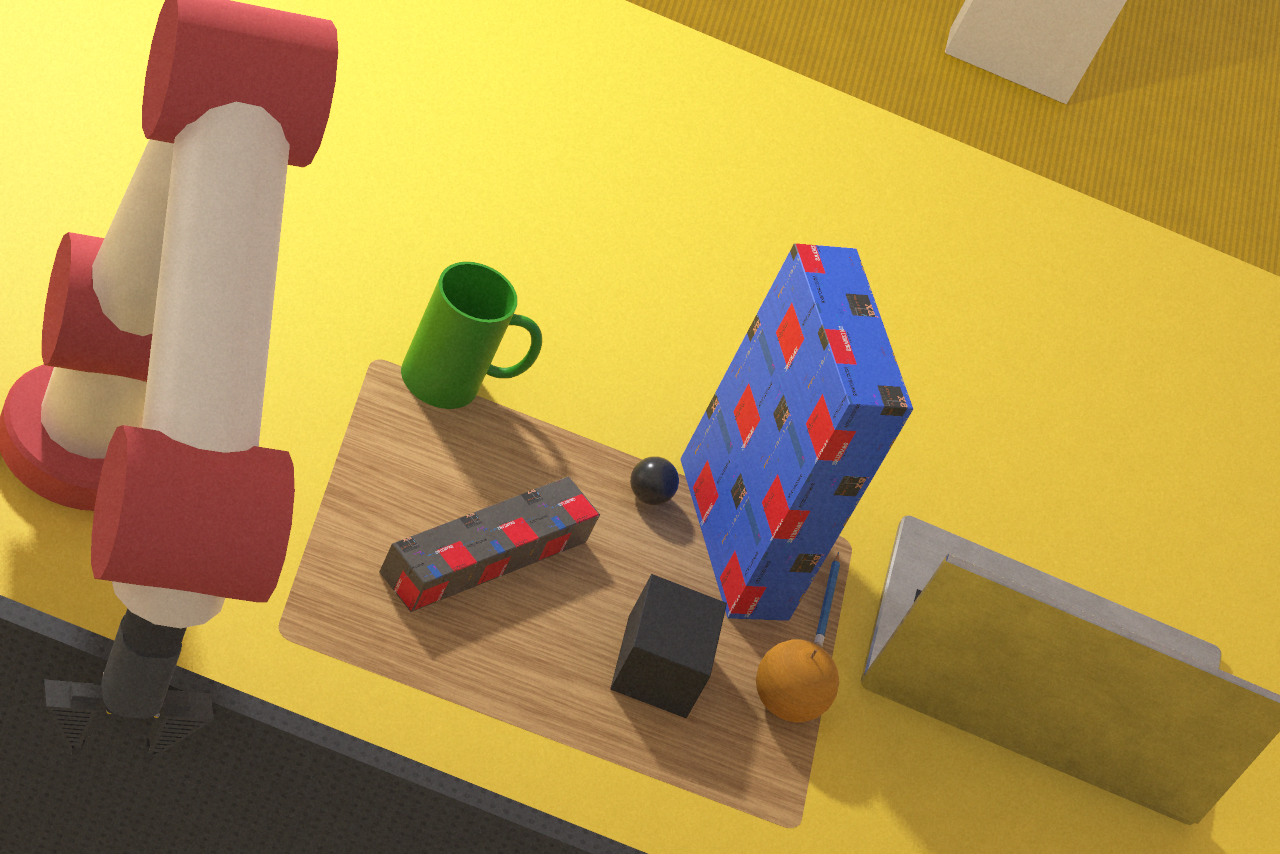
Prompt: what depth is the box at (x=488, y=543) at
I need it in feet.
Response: 10

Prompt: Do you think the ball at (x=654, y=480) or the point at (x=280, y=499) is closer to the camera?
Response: point at (x=280, y=499)

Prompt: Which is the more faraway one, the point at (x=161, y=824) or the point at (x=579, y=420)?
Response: point at (x=579, y=420)

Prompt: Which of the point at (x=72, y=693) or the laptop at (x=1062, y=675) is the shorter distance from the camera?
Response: point at (x=72, y=693)

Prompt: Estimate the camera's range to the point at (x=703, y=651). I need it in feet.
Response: 10

